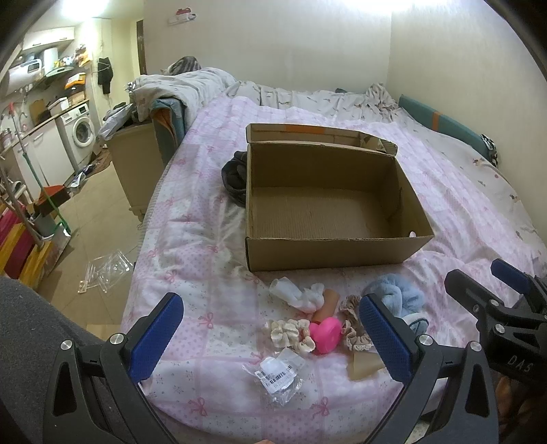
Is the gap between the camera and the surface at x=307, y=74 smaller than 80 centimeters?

No.

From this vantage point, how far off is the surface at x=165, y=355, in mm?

194 millimeters.

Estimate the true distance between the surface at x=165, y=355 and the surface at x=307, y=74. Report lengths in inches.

74.9 inches.

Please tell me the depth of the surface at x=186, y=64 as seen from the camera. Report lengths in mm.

890 millimeters.

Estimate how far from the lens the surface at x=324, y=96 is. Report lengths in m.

1.213 meters.

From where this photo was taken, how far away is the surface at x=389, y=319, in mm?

77 millimeters.

